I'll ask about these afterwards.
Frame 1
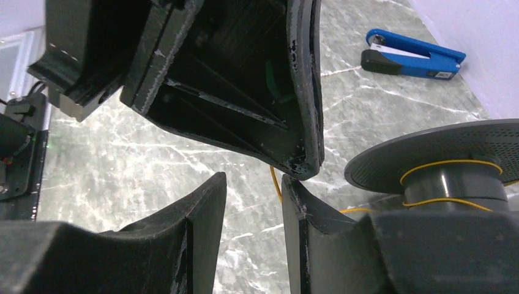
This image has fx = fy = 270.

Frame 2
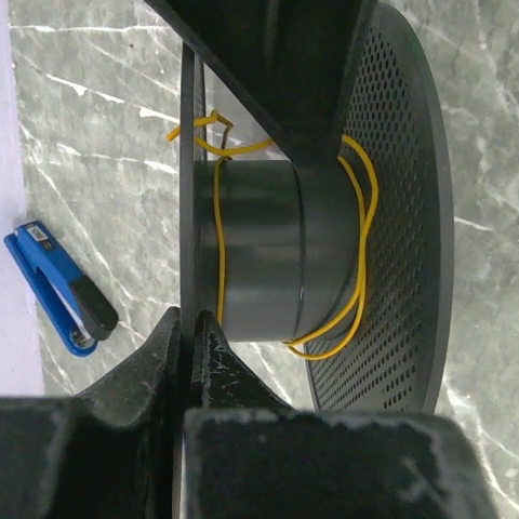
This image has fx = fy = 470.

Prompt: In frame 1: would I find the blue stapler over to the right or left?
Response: right

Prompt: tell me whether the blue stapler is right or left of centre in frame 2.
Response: left

